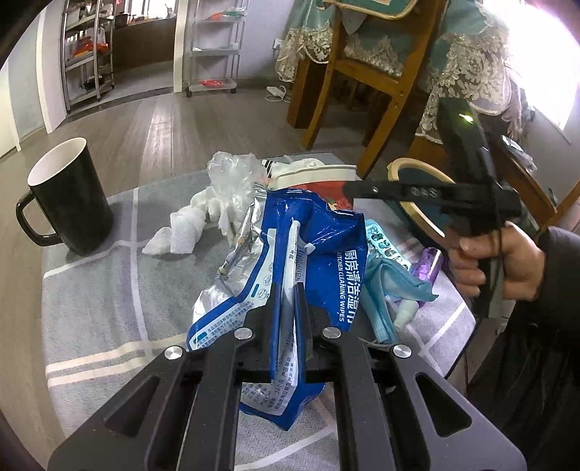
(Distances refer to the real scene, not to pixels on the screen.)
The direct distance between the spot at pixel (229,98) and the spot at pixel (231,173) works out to 126.0 cm.
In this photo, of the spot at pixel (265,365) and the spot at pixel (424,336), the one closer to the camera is the spot at pixel (265,365).
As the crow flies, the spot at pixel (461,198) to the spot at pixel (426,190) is 3.0 cm.
